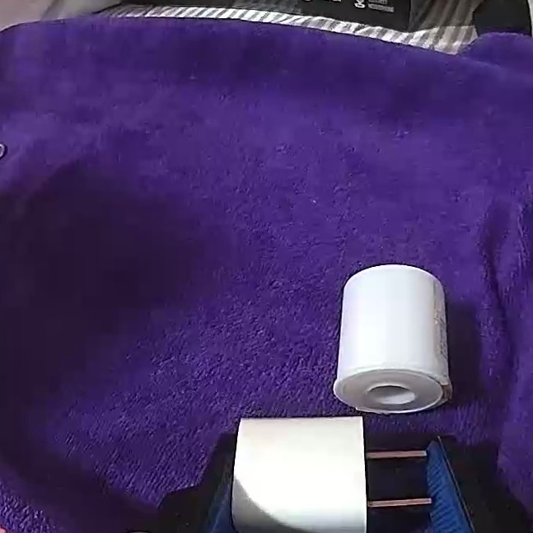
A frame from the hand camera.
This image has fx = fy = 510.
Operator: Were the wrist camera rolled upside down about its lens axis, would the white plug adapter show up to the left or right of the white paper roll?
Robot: Right
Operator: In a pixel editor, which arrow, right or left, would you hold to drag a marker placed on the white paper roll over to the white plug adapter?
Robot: Left
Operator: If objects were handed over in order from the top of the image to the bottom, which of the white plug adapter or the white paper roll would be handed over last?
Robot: The white plug adapter
